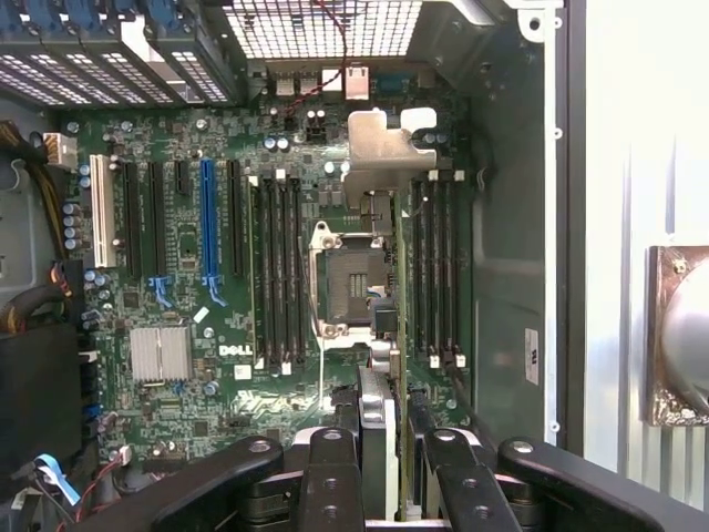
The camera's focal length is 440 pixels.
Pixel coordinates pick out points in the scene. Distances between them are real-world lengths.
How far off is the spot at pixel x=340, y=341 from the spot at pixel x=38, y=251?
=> The spot at pixel x=340, y=341 lies at a distance from the spot at pixel x=38, y=251 of about 23.6 centimetres.
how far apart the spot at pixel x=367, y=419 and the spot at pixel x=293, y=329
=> As the crow flies, the spot at pixel x=367, y=419 to the spot at pixel x=293, y=329 is 22.8 centimetres.
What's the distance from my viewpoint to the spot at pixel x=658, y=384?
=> The spot at pixel x=658, y=384 has a depth from the camera of 37.4 centimetres.
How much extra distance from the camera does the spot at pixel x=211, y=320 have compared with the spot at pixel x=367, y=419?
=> Depth-wise, the spot at pixel x=211, y=320 exceeds the spot at pixel x=367, y=419 by 22.5 centimetres.
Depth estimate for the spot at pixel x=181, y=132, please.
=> The spot at pixel x=181, y=132 has a depth from the camera of 34.0 centimetres.
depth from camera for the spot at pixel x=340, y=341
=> From where the picture was taken, the spot at pixel x=340, y=341 is about 34.1 centimetres away.
